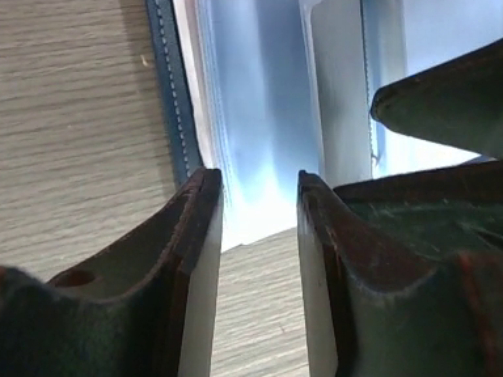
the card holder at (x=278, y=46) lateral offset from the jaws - Right 0.7 cm.
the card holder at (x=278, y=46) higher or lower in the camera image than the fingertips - Higher.
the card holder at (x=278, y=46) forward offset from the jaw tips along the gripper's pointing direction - 5.2 cm.
